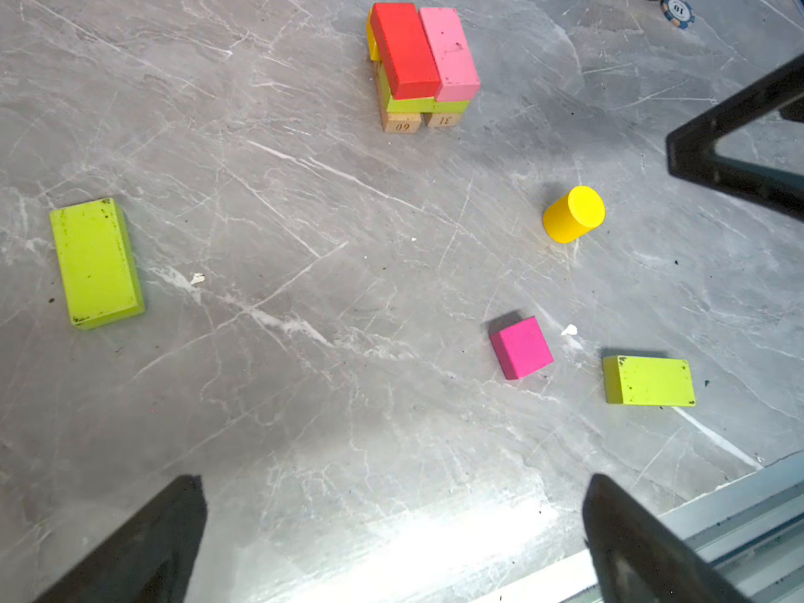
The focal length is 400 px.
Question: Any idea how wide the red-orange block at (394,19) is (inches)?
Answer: roughly 1.3 inches

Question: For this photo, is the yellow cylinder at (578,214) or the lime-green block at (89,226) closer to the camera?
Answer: the lime-green block

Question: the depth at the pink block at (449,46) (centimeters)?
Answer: roughly 26.7 centimeters

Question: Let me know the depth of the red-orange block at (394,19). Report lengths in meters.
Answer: roughly 0.262 meters

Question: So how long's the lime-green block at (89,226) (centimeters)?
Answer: roughly 6.2 centimeters

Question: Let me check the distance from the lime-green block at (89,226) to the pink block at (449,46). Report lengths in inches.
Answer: roughly 9.4 inches

